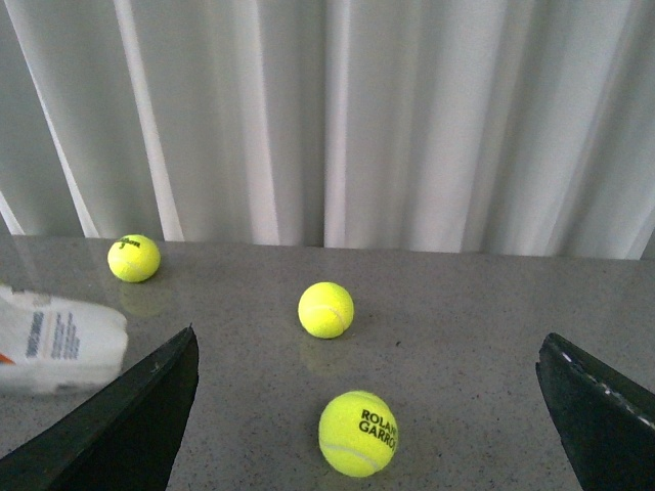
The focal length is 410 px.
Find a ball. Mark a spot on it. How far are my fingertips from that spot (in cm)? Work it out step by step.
Where the fingertips would meet: pixel (359, 341), depth ≈ 10.0 cm
Ball: pixel (358, 429), depth ≈ 32.2 cm
Forward = object depth − fingertip depth = 32.2 − 10.0 = 22.2 cm
Right of the fingertips ≈ 1.6 cm
Down from the fingertips ≈ 11.9 cm
Total distance = √(forward² + right² + down²) = √(22.2² + 1.6² + 11.9²) = 25.2 cm
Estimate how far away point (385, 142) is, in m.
0.62
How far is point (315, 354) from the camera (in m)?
0.48
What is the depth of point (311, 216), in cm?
70.8
